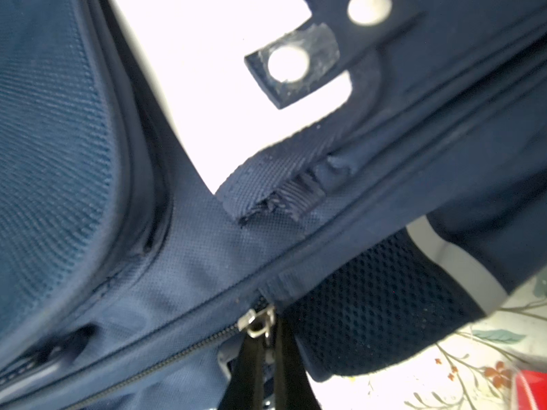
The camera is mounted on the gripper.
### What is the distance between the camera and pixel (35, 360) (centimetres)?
7.7 centimetres

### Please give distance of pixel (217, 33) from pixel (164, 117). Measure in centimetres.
3.2 centimetres

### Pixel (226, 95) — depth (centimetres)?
7.5 centimetres

